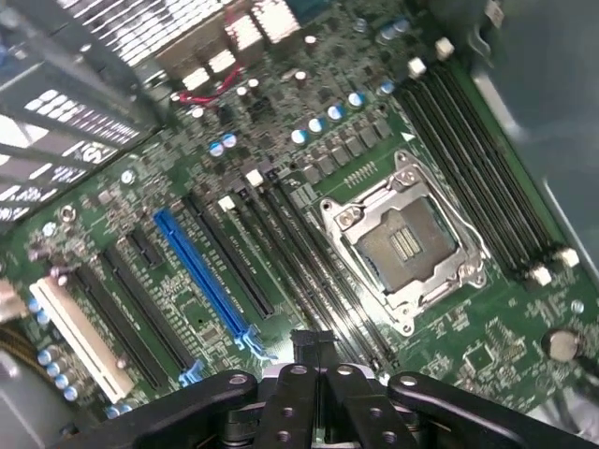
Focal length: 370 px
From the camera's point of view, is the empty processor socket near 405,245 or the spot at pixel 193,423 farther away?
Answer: The empty processor socket near 405,245
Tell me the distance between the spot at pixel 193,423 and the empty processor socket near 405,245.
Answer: 6.9 inches
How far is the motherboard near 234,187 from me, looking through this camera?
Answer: 8.3 inches
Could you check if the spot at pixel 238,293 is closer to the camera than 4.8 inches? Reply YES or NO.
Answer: NO
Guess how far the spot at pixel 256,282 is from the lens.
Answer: 9.1 inches
